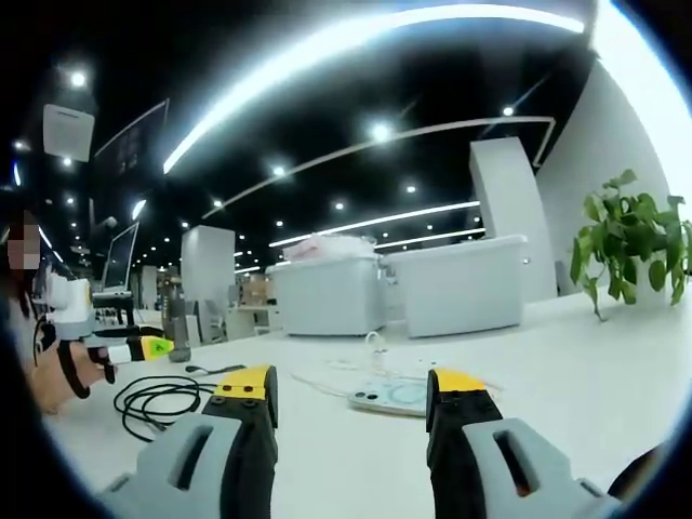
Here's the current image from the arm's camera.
### Tell me the distance from the camera to the point at [515, 222].
7.2 feet

### Tell me the distance from the camera to the phone at [387, 396].
0.8 feet

### Tell me the distance from the camera to the point at [213, 239].
14.4 feet

